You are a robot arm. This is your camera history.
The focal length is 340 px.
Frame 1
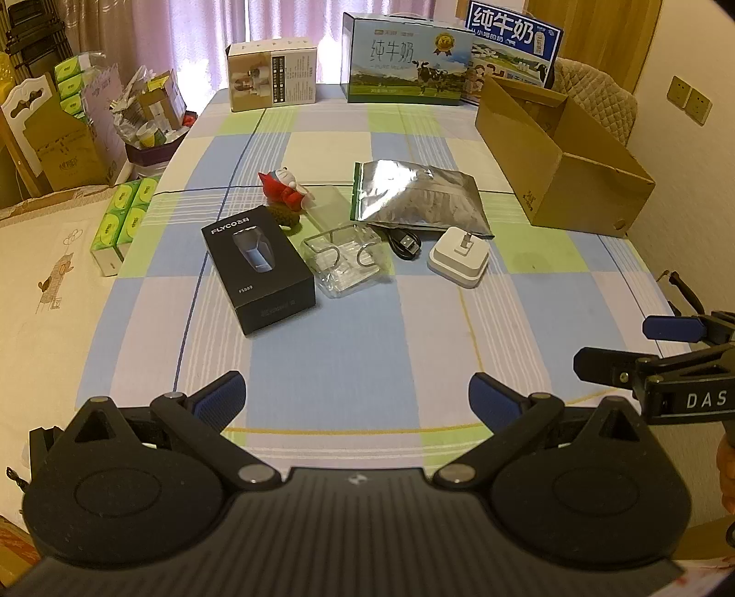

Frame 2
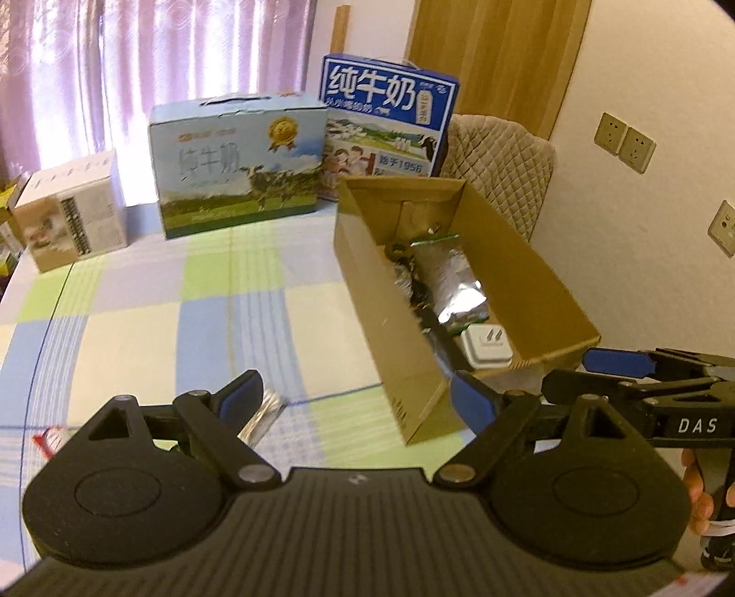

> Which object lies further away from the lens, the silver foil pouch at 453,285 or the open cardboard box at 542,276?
The silver foil pouch.
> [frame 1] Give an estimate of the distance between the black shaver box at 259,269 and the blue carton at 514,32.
Around 0.77 metres.
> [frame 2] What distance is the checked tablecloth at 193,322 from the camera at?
Around 0.40 metres.
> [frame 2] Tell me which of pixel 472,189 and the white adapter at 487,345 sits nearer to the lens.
The white adapter at 487,345.
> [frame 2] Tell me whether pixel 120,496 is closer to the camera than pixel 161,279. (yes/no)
Yes.
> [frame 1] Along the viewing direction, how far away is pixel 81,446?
Around 0.05 metres.
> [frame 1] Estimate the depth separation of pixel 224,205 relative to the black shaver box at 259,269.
Around 0.13 metres.
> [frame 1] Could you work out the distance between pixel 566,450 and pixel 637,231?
Around 1.23 metres.
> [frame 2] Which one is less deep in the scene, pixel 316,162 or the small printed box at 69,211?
The small printed box at 69,211.
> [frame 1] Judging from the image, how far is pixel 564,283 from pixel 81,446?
Around 0.49 metres.
